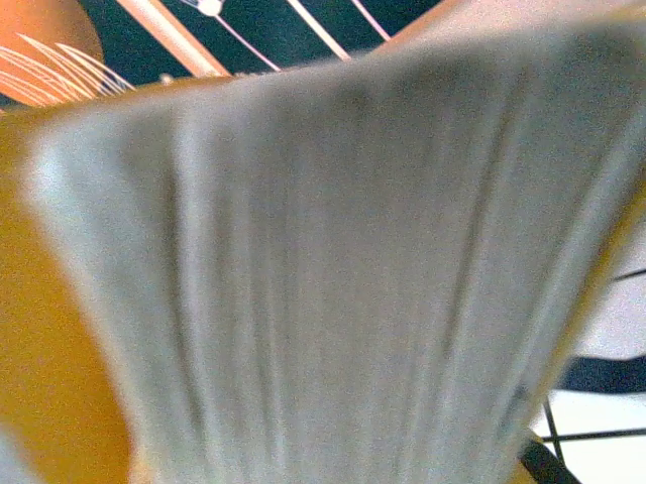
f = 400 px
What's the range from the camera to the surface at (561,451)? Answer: 24.6 centimeters
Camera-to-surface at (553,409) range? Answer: 26.1 centimeters
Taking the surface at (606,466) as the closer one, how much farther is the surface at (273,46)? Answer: 28.9 centimeters
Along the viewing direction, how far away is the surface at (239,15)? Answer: 49.3 centimeters
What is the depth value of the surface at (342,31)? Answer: 49.4 centimeters
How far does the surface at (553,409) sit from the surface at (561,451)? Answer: 2.5 centimeters
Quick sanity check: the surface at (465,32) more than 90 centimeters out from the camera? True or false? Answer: false
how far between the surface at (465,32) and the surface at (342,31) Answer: 14.9 centimeters
